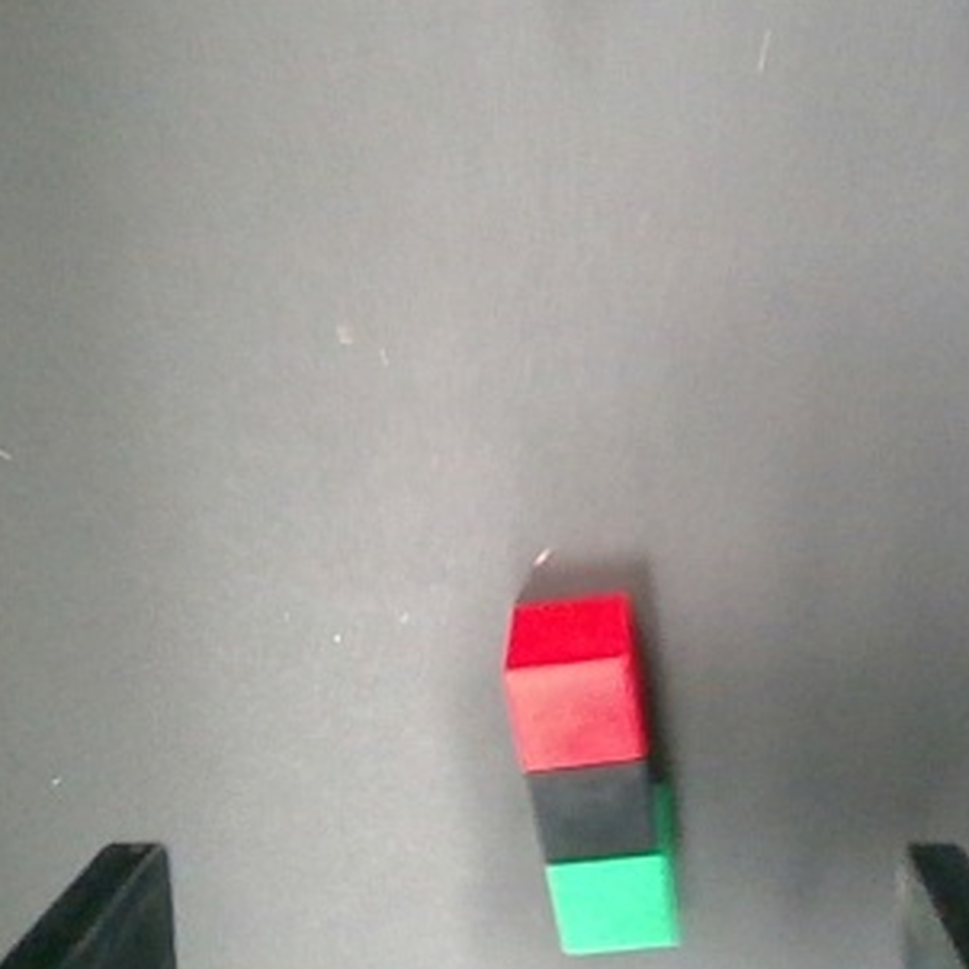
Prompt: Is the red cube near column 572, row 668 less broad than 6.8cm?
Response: yes

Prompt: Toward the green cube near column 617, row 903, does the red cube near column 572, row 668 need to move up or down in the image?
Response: down

